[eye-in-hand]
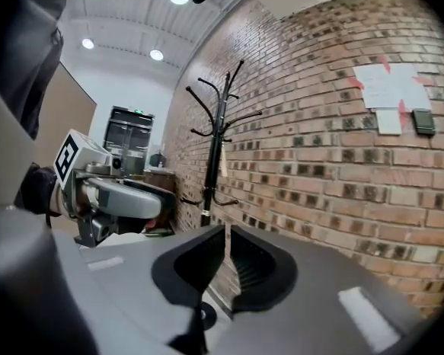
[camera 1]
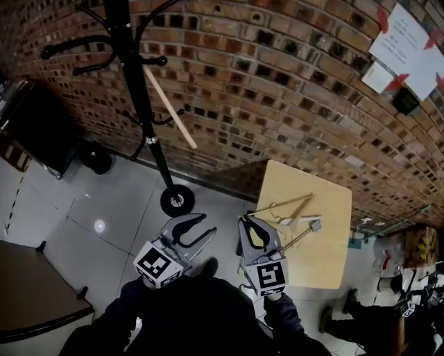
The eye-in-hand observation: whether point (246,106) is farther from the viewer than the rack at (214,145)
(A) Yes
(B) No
(A)
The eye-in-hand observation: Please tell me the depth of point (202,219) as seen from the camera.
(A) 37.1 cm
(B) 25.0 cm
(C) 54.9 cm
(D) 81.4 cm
(C)
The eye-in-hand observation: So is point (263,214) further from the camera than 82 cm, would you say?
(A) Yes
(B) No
(B)
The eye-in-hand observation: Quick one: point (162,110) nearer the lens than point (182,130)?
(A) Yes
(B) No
(B)
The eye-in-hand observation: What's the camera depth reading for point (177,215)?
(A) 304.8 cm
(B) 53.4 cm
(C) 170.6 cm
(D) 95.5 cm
(C)
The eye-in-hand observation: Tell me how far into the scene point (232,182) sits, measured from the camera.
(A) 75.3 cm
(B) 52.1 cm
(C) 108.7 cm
(A)
